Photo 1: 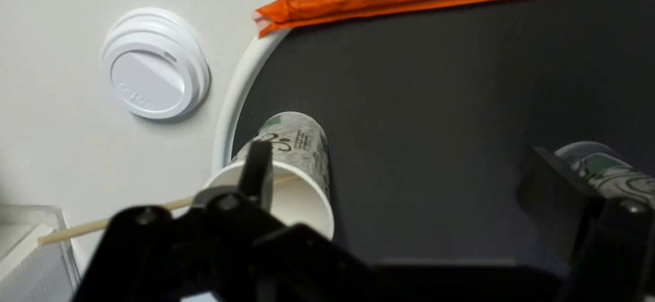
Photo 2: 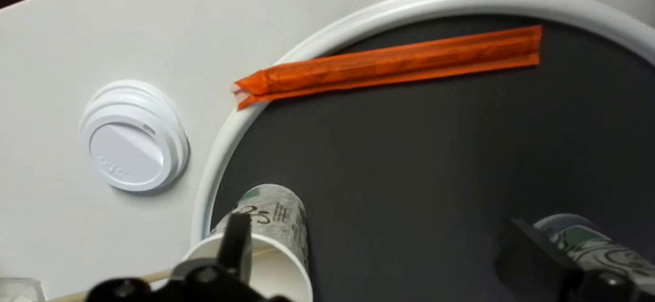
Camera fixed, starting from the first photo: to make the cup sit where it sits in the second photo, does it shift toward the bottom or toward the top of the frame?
Toward the bottom

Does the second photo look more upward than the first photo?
Yes

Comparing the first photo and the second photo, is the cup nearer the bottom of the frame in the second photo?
Yes

